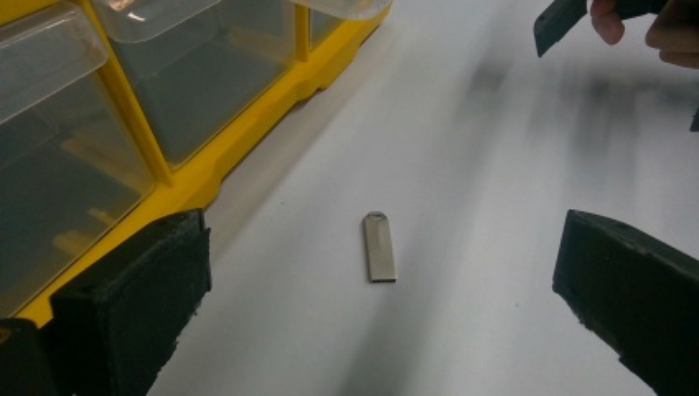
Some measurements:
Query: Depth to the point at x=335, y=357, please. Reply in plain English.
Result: The point at x=335, y=357 is at a depth of 6 inches.
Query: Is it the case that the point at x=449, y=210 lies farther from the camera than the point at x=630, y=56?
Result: no
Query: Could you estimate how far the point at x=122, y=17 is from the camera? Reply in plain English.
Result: In this image, the depth of the point at x=122, y=17 is roughly 4 inches.
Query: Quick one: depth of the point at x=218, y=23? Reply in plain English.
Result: Seen from the camera, the point at x=218, y=23 lies at a depth of 6 inches.
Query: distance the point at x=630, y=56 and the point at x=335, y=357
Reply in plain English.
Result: The Euclidean distance from the point at x=630, y=56 to the point at x=335, y=357 measures 14 inches.
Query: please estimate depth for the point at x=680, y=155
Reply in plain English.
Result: Looking through the camera, the point at x=680, y=155 is about 10 inches away.
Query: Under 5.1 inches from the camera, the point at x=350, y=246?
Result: no
